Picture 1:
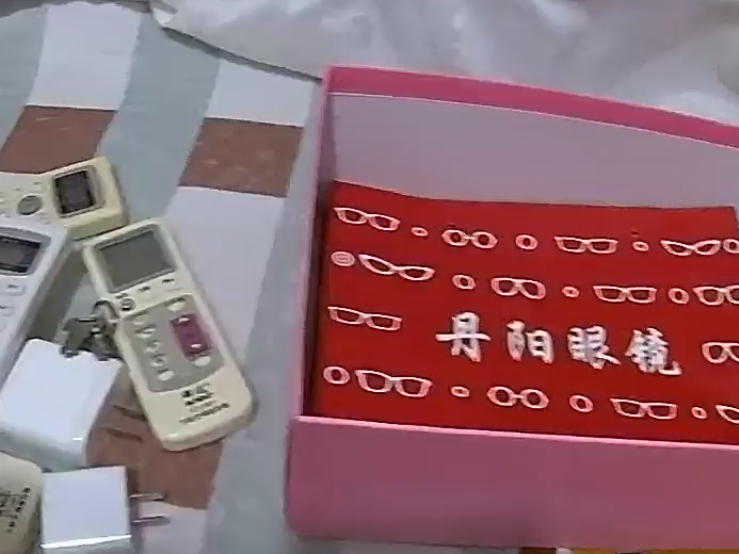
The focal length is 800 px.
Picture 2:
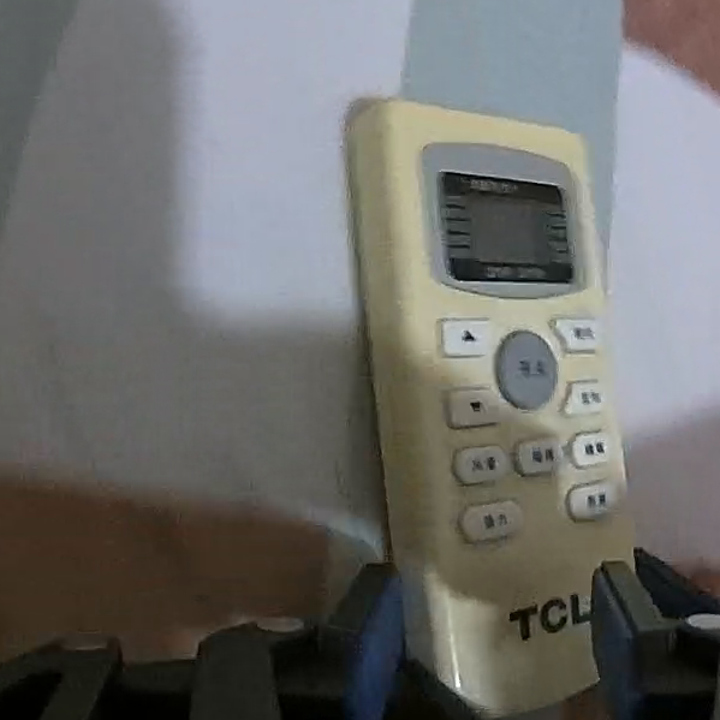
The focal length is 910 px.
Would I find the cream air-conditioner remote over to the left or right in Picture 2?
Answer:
right
